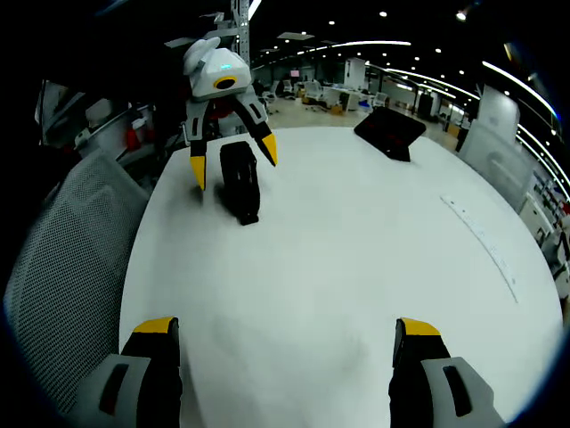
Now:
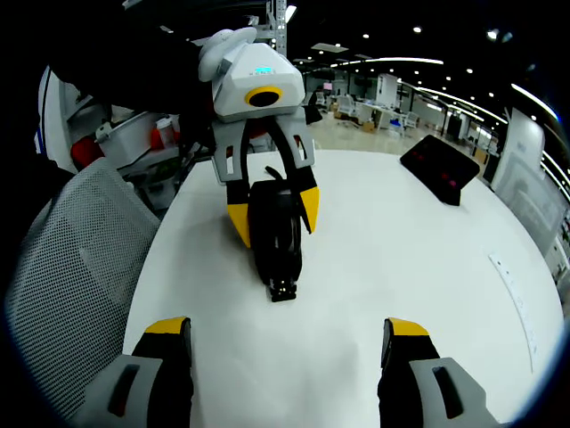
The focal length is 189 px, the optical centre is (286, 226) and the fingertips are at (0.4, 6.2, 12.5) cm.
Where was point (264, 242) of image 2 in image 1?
[228, 178]
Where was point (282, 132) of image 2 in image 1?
[242, 104]
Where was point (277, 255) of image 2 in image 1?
[242, 188]
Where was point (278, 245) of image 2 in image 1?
[240, 177]
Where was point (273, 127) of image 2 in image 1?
[235, 102]
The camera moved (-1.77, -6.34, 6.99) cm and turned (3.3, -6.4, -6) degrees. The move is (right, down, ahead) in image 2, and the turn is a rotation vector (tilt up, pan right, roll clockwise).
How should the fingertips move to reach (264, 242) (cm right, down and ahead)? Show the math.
Same point in image 1: (228, 178)
Lens distortion: small
Corrected for the turn = (228, 178) rotated by (-3.3, 6.4, 6) degrees = (256, 186)
Disparity in y = 186 - 242 = -56 px
Pixels from centre = 186 - 226 = -40 px
Depth = (focal length · move down - pixels from centre · move ahead) / disparity = (189 · (-6.34) - (-40) · 6.99) / (-56) = (-1198.26 - (-279.6)) / (-56) = -918.66 / (-56) = 16.4 cm
Right of the camera = (x - centre x) · depth / focal length = (264 - 286) · 16.4 / 189 = -1.9 cm
Down from the camera = (y - centre y) · depth / focal length = (242 - 226) · 16.4 / 189 = 1.4 cm
From the fingertips = (right, down, depth) - fingertips = (-1.9, 1.4, 16.4) - (0.4, 6.2, 12.5) = (-2.3, -4.8, 3.9) cm
Between the fingers? no
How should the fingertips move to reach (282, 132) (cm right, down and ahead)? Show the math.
Same point in image 1: (242, 104)
Lens distortion: too large to triangulate
Depth ≈ 16.8 cm
Right of the camera ≈ -0.4 cm
Down from the camera ≈ -9.1 cm
From the fingertips = (right, down, depth) - fingertips = (-0.4, -9.1, 16.8) - (0.4, 6.2, 12.5) = (-0.8, -15.3, 4.3) cm
Between the fingers? no
